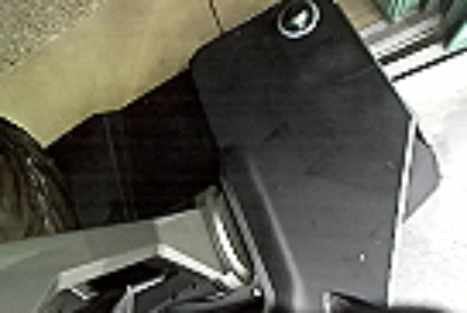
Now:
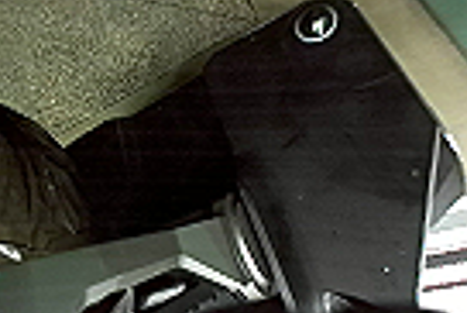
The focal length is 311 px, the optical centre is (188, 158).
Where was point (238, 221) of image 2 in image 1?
[219, 211]
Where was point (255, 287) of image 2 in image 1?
[235, 276]
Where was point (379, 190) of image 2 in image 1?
[356, 181]
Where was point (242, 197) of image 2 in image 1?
[225, 190]
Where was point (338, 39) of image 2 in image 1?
[318, 34]
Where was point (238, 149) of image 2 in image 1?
[221, 142]
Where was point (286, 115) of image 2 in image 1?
[269, 108]
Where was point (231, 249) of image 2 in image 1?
[211, 236]
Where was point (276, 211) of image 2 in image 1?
[257, 202]
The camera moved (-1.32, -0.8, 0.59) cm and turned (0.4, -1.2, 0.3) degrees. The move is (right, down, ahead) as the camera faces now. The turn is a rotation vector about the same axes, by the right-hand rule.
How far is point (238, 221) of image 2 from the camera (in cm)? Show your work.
In image 1: (219, 211)
Lens distortion: small
Corrected for the turn = (219, 211) rotated by (-0.4, 1.2, -0.3) degrees = (226, 213)
Shift in x = 226 - 238 = -12 px
Pixels from centre = 226 - 188 = 38 px
Depth = (focal length · move right - pixels from centre · move ahead) / shift = (311 · (-1.32) - 38 · 0.59) / (-12) = (-410.52 - 22.42) / (-12) = -432.94 / (-12) = 36.1 cm
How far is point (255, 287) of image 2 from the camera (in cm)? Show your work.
In image 1: (235, 276)
Lens distortion: small
Corrected for the turn = (235, 276) rotated by (-0.4, 1.2, -0.3) degrees = (242, 279)
Shift in x = 242 - 255 = -13 px
Pixels from centre = 242 - 188 = 54 px
Depth = (focal length · move right - pixels from centre · move ahead) / shift = (311 · (-1.32) - 54 · 0.59) / (-13) = (-410.52 - 31.86) / (-13) = -442.38 / (-13) = 34.0 cm
